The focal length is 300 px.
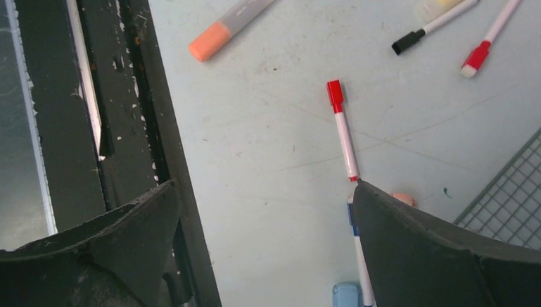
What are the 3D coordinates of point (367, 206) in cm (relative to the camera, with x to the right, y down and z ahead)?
(4.0, 2.2, 12.6)

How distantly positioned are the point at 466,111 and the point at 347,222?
16.9cm

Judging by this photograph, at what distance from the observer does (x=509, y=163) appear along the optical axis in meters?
0.30

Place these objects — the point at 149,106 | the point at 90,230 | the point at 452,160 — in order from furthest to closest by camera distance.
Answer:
the point at 149,106
the point at 452,160
the point at 90,230

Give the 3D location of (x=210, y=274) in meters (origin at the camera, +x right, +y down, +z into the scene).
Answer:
(-0.062, 0.127, 0.315)

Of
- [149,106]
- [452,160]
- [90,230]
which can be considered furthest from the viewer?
[149,106]

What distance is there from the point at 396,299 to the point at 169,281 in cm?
26.9

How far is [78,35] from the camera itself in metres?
0.34

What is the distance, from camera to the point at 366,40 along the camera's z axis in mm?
326

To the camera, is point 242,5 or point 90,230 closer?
point 90,230

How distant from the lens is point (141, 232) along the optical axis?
0.10 m

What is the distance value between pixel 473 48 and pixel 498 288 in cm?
34.2

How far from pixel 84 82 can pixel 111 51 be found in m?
0.05

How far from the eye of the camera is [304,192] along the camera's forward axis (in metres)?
0.31

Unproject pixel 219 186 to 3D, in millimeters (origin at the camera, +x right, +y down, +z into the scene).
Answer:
(-54, 34, 320)

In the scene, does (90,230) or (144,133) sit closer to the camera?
(90,230)

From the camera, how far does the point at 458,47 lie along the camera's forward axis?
1.049ft

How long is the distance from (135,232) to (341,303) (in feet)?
0.83

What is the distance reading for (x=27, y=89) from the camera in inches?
13.30

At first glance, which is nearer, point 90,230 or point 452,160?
point 90,230

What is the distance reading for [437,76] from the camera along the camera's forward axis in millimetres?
318

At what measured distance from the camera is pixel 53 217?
0.32 metres

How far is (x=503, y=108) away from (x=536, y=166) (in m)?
0.07
